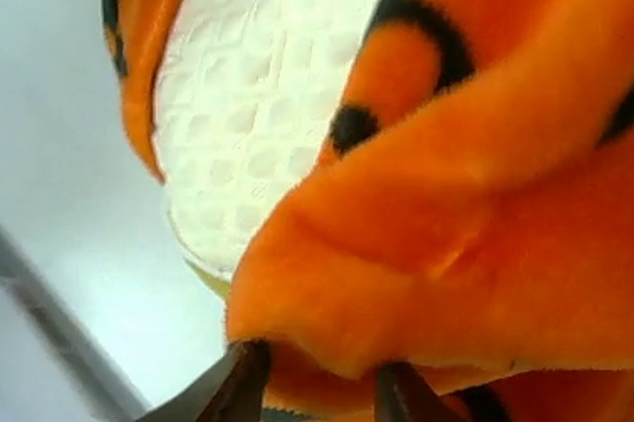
Prompt: How much more must the gripper move forward for its fingers to be level with the pillow at pixel x=260, y=59? Spell it out.
Response: eight centimetres

Prompt: How far must the arm move sideways so the gripper is aligned with the pillowcase at pixel x=613, y=158? Spell it out.
Response: right by six centimetres

Prompt: Determine if the pillow at pixel x=260, y=59 is positioned left of the end effector. (Y/N)
Response: Y

